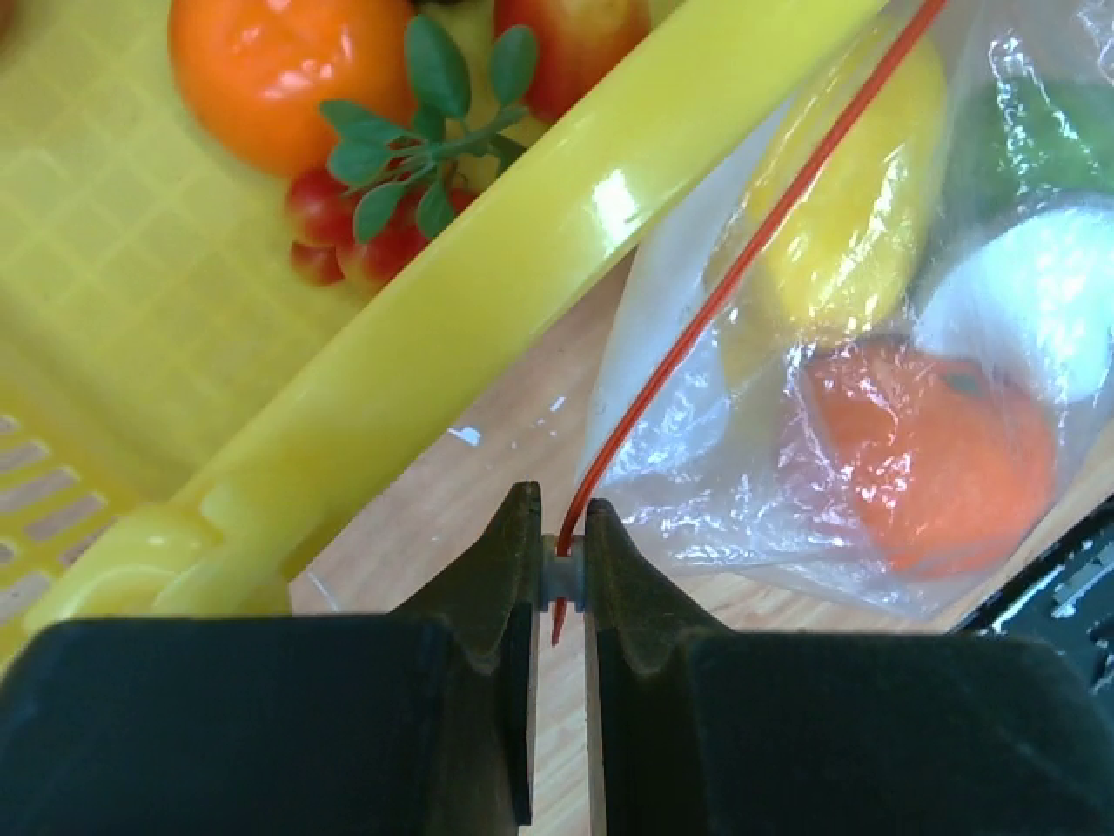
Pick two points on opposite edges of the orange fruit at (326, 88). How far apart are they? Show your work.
Real size ≈ 7.9 cm
Opposite edges: (178, 88), (408, 88)
Size in the image = 408 - 178 = 230 px
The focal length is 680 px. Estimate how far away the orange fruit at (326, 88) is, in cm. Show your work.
Depth = focal length * real size / size in the image = 680 * 7.9 / 230 = 23.4 cm
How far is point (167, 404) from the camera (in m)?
0.280
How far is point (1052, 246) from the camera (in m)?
0.187
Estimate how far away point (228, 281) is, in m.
0.277
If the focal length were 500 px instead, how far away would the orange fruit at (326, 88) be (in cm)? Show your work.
Depth = focal length * real size / size in the image = 500 * 7.9 / 230 = 17.2 cm
